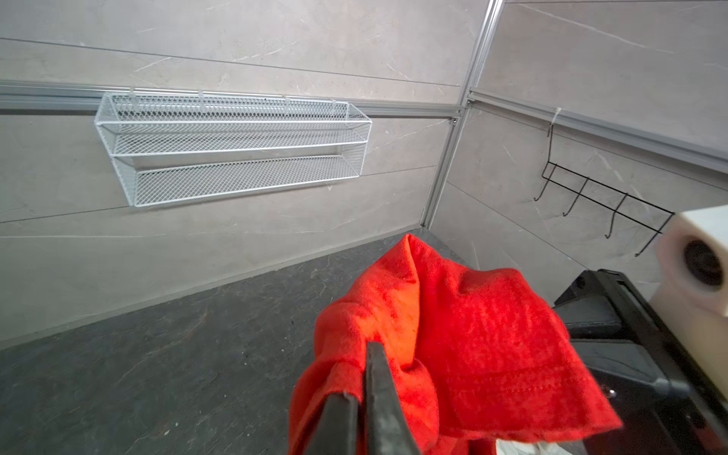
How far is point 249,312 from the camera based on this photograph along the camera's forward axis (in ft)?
1.970

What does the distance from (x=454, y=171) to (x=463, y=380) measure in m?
0.881

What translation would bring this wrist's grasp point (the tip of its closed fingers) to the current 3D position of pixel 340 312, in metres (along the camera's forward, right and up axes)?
(0.002, -0.008, 0.017)

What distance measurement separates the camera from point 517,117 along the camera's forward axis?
28.08 inches

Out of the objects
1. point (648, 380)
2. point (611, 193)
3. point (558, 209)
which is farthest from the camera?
point (558, 209)

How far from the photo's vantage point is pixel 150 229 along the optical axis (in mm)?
535

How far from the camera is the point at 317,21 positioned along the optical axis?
509 millimetres

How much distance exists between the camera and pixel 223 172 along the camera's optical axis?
0.510m

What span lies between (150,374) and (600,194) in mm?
1006

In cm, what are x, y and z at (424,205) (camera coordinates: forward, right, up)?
(100.7, 23.9, 3.6)

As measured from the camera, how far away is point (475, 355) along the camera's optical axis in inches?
4.76

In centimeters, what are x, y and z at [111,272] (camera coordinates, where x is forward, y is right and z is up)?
(53.5, -53.1, -11.3)

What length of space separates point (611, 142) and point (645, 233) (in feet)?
0.639

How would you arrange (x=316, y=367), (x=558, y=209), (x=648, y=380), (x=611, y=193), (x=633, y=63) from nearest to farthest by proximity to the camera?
1. (x=316, y=367)
2. (x=648, y=380)
3. (x=633, y=63)
4. (x=611, y=193)
5. (x=558, y=209)

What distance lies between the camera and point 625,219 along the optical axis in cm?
56.3

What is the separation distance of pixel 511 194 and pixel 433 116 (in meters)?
0.325

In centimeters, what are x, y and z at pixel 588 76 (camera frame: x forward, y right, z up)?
(57.4, 50.8, 29.3)

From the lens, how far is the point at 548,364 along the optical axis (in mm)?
112

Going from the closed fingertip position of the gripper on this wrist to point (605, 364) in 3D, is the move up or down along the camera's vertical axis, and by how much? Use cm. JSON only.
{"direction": "down", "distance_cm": 2.0}

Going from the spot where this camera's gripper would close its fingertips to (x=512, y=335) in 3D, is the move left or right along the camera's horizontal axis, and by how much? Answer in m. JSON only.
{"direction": "right", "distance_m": 0.072}

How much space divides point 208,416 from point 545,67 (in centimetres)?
100.5

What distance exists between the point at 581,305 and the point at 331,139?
0.479m

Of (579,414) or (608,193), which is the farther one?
(608,193)

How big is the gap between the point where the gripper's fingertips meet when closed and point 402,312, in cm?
3.2

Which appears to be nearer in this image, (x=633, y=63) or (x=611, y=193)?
(x=633, y=63)

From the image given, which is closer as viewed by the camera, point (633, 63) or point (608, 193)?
point (633, 63)

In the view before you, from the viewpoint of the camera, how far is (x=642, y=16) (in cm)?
49.5
